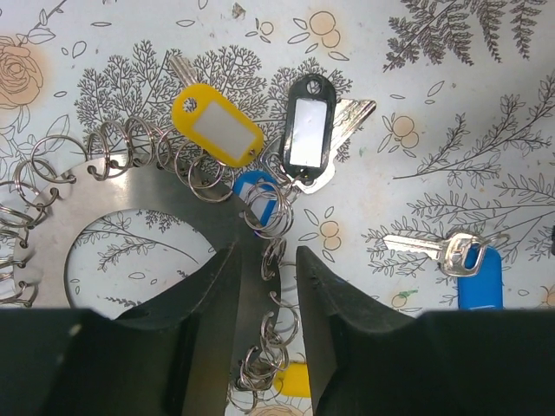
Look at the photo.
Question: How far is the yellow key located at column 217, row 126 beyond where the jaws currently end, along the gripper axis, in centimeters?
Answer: About 3.5 centimeters, forward only.

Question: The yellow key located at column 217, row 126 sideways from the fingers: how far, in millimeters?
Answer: It comes to 21 millimeters left.

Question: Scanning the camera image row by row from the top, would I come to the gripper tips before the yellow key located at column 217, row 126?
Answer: No.

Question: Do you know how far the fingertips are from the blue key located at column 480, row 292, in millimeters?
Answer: The gap is 121 millimeters.

